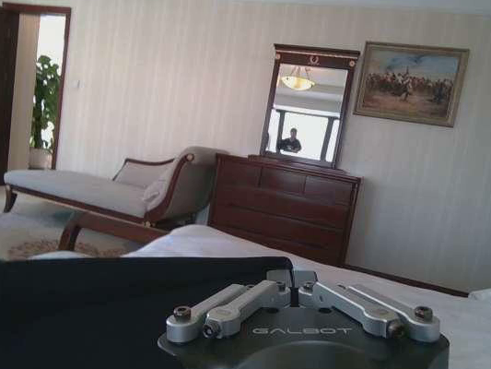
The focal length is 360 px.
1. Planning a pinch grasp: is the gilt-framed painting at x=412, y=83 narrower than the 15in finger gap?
Nope.
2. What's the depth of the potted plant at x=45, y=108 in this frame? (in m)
~4.546m.
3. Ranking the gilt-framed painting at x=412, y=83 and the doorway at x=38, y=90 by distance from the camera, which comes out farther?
The doorway.
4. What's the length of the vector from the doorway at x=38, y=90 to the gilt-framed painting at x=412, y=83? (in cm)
~446.3cm.
